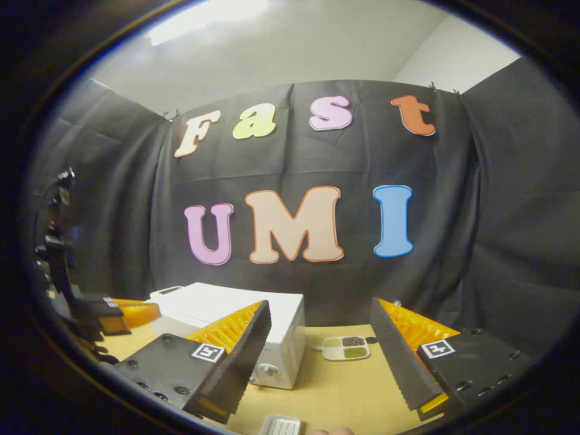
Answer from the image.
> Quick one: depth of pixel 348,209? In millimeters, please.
Pixel 348,209 has a depth from the camera of 705 millimeters.
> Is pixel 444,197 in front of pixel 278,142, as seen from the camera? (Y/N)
Y
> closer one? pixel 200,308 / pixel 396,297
Of pixel 200,308 and pixel 396,297, the one in front from the camera's view is pixel 200,308.
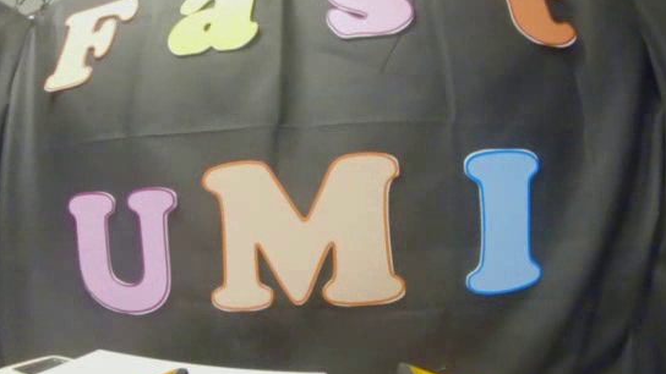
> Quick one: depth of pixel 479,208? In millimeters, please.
Pixel 479,208 has a depth from the camera of 715 millimeters.
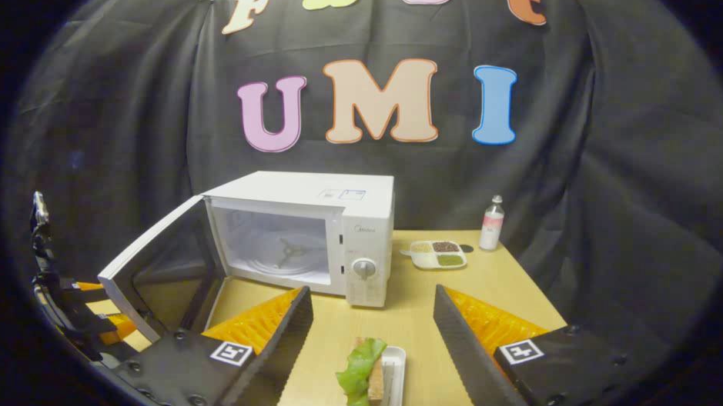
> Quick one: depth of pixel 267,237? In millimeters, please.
Pixel 267,237 has a depth from the camera of 699 millimeters.
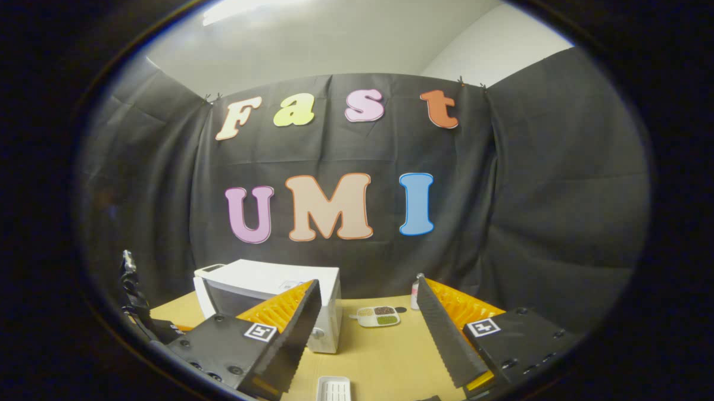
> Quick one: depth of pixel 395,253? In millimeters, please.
Pixel 395,253 has a depth from the camera of 821 millimeters.
